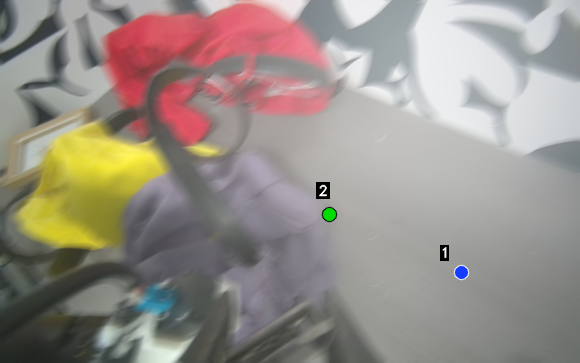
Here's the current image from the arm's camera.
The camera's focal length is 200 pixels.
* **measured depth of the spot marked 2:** 39.0 centimeters.
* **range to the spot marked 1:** 33.2 centimeters.
